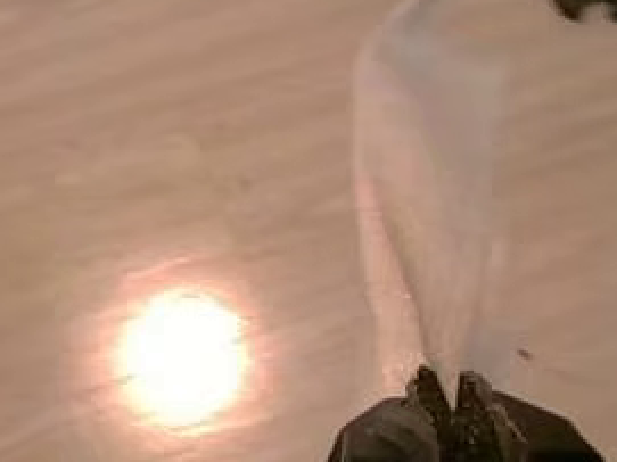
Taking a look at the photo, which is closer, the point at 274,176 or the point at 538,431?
the point at 538,431

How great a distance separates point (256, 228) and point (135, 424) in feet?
0.569

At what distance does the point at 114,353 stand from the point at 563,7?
18.23 inches

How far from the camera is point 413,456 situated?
0.079 m

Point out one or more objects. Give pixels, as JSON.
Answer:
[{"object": "thin clear plastic scrap", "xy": [426, 183]}]

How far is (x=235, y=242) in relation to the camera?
0.722m

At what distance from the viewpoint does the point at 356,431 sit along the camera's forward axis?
0.085m

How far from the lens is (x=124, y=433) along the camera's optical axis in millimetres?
678

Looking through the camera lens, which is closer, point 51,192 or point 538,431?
point 538,431

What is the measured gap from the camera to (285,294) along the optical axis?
0.703 meters

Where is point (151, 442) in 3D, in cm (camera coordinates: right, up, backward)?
(-11.5, -15.6, -67.4)

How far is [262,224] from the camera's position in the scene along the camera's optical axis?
72.4 centimetres

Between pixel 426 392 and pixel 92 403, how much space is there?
0.627 m

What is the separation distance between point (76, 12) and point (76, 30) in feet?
0.058

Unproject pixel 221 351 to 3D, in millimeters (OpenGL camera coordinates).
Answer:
(-64, -90, -689)

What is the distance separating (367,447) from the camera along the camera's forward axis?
81 mm

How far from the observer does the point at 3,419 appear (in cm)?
69.3
